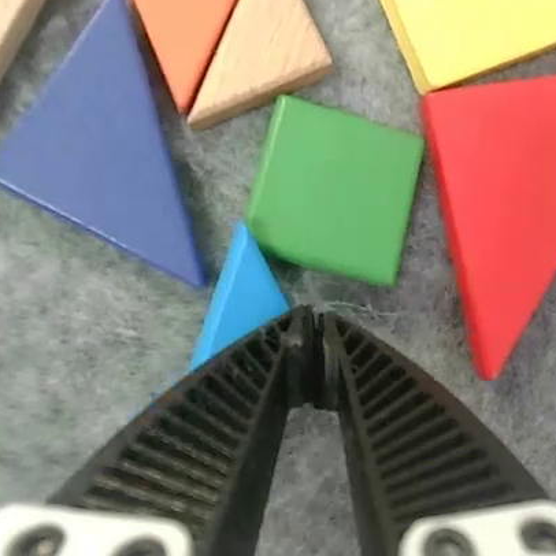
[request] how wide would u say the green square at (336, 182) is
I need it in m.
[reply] 0.034 meters
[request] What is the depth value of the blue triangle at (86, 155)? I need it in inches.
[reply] 4.8 inches
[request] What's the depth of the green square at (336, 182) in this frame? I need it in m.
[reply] 0.134 meters
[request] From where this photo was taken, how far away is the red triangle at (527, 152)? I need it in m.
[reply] 0.142 meters
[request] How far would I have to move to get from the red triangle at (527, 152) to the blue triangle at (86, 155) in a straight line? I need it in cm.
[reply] 9.5 centimeters
